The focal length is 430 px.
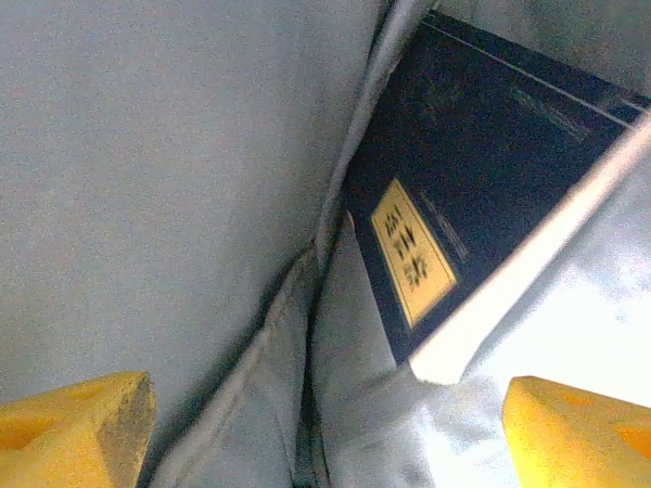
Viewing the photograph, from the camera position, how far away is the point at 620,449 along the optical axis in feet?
0.21

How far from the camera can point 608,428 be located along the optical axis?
0.07 meters

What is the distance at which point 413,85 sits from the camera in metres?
0.20

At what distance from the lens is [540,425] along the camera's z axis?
8.0 centimetres

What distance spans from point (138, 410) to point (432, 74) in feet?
0.58

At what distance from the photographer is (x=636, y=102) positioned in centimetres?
11.8

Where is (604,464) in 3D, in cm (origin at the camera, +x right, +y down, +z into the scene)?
(4.1, 3.2, 6.2)

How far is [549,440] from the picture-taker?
3.03 inches

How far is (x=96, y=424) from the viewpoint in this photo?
0.07 meters

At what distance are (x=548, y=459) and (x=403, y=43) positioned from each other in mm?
193

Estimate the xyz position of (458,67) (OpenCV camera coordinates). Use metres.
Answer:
(0.056, -0.075, 0.179)

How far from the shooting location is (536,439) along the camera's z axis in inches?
3.19

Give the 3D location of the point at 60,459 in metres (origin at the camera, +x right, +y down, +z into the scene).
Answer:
(-0.040, 0.032, 0.063)

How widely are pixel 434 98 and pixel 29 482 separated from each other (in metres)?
0.19

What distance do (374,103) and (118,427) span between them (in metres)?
0.19

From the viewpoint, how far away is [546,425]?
0.08m
